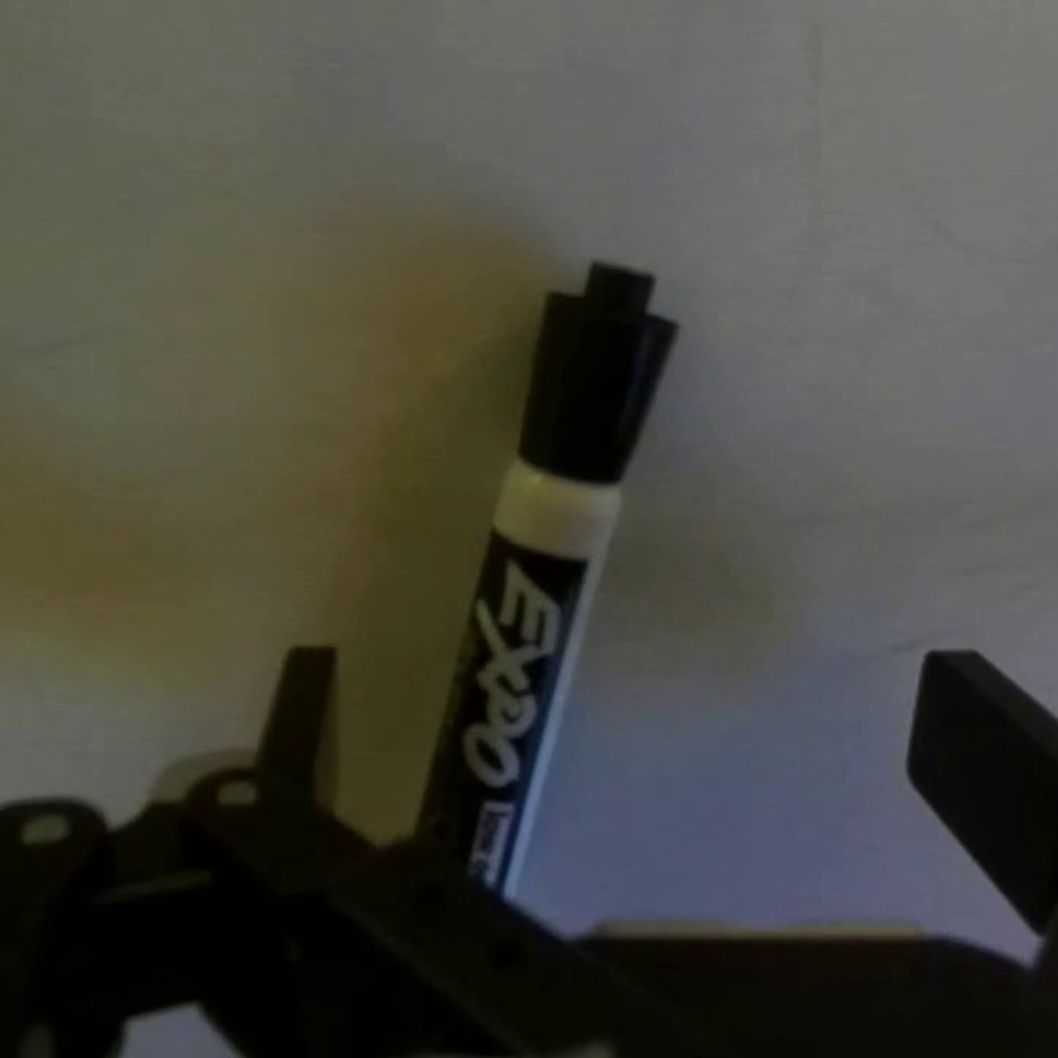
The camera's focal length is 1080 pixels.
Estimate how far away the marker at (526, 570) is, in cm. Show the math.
Actual size ≈ 1.6 cm
Opposite edges: (485, 558), (591, 589)
Apparent size = √((591 − 485)² + (589 − 558)²) = 110 px
Depth = focal length × actual size / apparent size = 1080 × 1.6 / 110 = 15.7 cm
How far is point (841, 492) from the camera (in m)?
0.164
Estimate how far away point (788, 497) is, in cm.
16.4
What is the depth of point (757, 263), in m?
0.153
